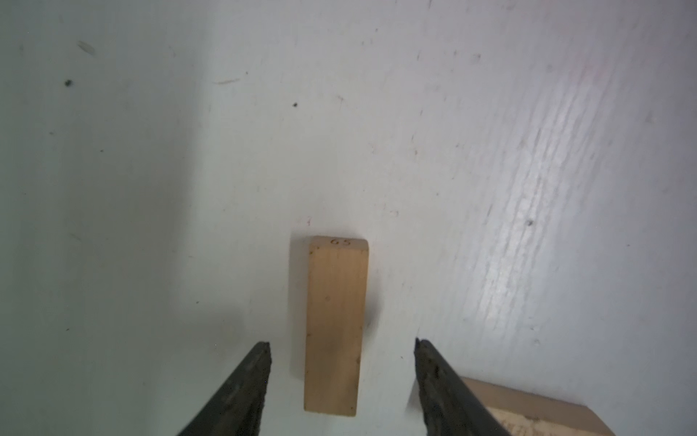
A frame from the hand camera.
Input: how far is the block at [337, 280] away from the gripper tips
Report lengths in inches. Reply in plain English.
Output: Around 1.0 inches, I'd say.
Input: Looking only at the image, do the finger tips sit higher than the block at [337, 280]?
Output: No.
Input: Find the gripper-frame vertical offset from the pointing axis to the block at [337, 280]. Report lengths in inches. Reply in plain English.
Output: It's 0.8 inches up in the gripper's frame.
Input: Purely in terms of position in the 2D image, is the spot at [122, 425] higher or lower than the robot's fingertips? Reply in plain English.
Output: The spot at [122, 425] is lower in the 2D image.
